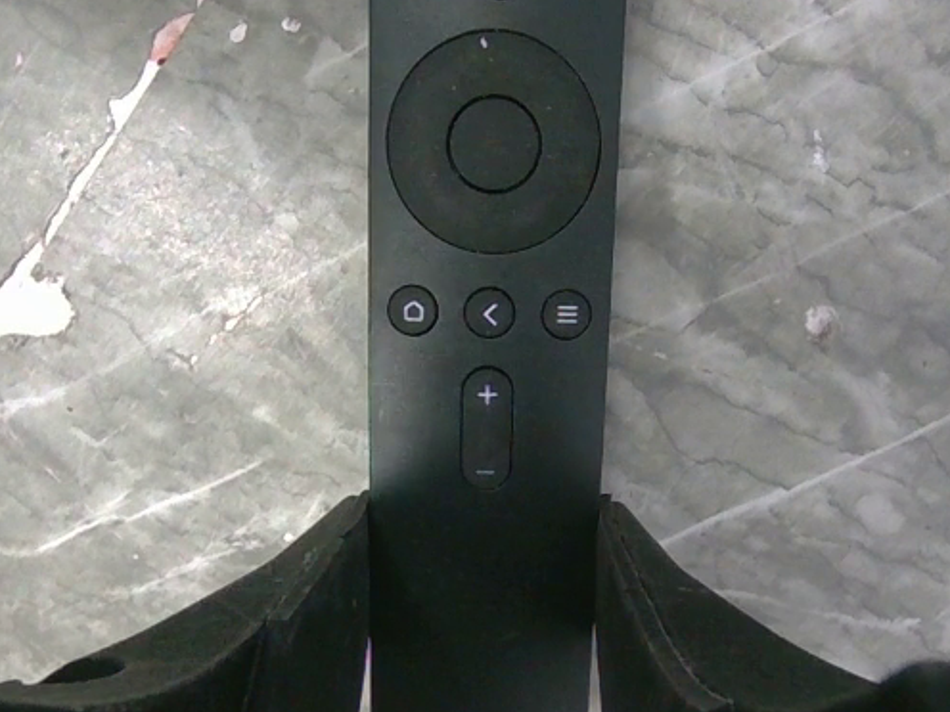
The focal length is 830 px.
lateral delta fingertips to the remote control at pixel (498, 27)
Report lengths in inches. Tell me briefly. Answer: Roughly 0.1 inches right.
